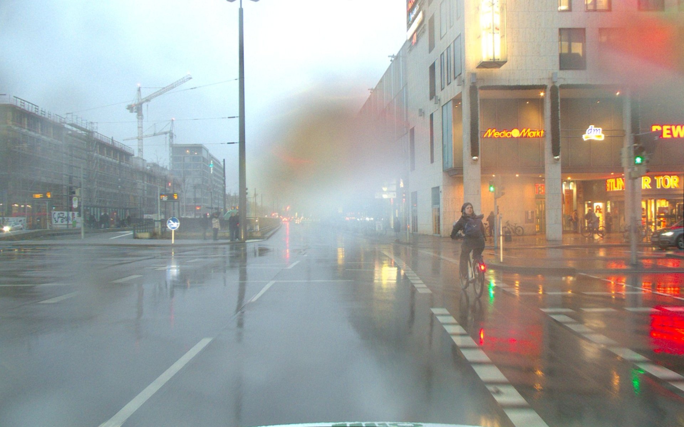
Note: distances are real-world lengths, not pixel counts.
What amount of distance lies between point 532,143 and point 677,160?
33.1 ft

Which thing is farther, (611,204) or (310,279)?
(611,204)

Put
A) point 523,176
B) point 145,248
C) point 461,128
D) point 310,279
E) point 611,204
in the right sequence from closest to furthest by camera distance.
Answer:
point 310,279, point 145,248, point 461,128, point 523,176, point 611,204

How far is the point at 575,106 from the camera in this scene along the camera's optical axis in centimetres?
3952

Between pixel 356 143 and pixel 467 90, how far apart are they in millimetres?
13247

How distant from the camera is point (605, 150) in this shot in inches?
1555

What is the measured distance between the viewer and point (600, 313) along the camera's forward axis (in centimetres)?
887

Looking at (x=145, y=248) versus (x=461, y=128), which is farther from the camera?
(x=461, y=128)

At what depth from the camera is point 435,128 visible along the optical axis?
43.7 m

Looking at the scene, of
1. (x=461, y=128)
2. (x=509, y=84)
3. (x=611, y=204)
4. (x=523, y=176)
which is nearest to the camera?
(x=509, y=84)

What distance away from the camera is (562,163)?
35712 mm

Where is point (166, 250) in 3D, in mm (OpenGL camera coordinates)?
(-9218, -1950, -29254)

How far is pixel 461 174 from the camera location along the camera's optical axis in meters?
41.0

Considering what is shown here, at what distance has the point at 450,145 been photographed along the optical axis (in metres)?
39.8

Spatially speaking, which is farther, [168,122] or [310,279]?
[168,122]

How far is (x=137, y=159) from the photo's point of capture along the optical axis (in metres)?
28.8

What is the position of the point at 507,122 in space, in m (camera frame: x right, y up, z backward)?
(10.96, 5.69, -39.42)

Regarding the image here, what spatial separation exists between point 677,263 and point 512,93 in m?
23.6

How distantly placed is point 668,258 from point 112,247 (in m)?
24.1

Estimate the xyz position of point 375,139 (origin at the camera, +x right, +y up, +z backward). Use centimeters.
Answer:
(227, 551, -4717)

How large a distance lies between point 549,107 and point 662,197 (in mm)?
13221

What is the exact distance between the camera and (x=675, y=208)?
43523 millimetres

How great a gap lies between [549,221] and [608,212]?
922cm
